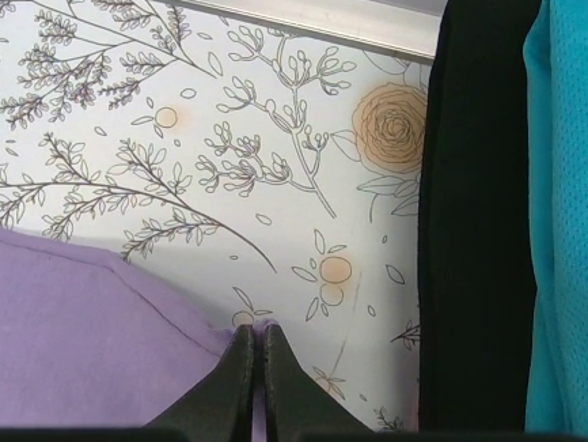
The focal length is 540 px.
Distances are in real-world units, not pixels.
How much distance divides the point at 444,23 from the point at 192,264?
4.88 inches

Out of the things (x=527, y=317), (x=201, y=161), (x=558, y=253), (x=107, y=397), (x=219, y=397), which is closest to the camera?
(x=219, y=397)

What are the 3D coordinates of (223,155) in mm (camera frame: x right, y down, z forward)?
(-29, -27, 223)

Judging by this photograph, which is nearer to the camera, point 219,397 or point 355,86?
point 219,397

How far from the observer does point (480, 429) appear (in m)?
0.152

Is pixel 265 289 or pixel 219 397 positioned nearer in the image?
pixel 219 397

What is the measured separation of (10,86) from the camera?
222 millimetres

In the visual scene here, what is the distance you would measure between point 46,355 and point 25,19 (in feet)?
0.467

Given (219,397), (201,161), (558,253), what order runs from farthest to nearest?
(201,161) > (558,253) > (219,397)

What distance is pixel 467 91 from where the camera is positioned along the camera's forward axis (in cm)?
16.7

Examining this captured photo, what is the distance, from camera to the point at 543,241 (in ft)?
0.466

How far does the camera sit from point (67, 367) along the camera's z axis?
0.195 m

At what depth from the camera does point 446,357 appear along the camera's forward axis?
16.1 cm

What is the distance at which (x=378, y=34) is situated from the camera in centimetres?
23.9

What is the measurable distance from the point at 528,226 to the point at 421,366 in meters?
0.054

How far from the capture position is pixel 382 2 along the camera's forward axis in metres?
0.245

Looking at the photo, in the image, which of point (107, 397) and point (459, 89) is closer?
point (459, 89)

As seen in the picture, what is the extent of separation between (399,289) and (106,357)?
0.119 metres

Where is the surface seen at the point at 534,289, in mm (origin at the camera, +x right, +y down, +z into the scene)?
(68, 20, 154)

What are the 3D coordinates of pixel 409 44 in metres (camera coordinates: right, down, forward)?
(0.049, -0.075, 0.239)

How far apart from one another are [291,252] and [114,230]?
7.2cm

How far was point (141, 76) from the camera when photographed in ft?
0.745

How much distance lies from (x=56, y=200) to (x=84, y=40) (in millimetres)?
70
